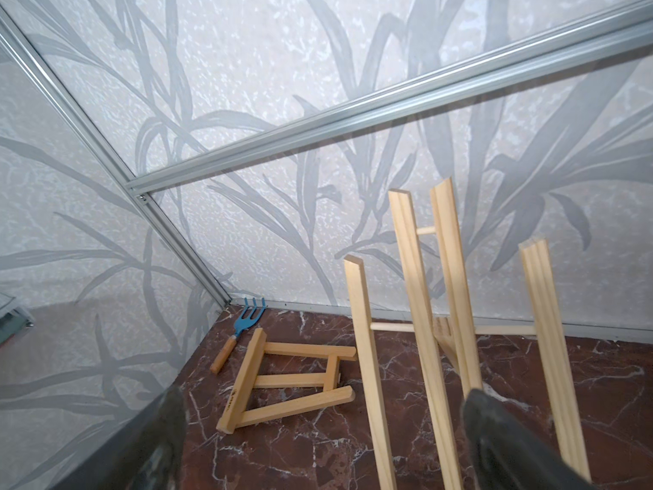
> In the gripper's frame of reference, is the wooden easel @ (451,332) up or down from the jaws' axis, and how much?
77 mm down
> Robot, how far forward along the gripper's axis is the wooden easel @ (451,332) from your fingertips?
Roughly 110 mm
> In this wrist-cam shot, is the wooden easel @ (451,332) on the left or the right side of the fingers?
Right
